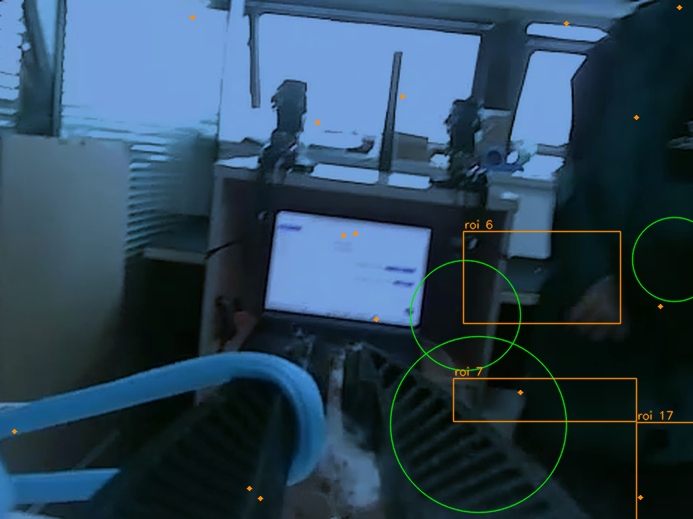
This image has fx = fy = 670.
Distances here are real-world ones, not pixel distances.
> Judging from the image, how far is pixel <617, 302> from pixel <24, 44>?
1.28 meters.
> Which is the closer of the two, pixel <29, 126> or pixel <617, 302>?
Pixel <617, 302>.
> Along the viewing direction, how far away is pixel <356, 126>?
2.68 meters.
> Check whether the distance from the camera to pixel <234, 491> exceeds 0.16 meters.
No.
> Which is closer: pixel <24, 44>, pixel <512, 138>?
Pixel <24, 44>.
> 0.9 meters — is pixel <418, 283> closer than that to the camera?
No.
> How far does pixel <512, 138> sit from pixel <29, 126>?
1.68 meters.
